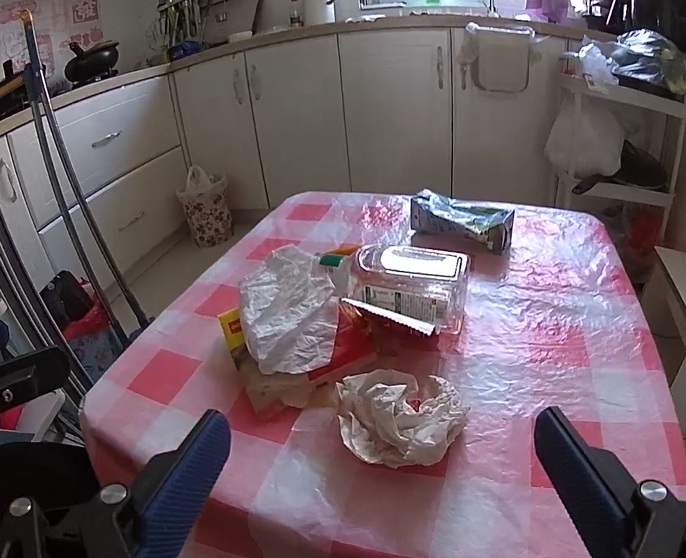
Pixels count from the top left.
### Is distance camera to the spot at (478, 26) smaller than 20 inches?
No

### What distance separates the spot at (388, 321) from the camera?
About 11.0 inches from the camera.

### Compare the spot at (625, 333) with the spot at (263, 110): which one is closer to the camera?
Going with the spot at (625, 333).

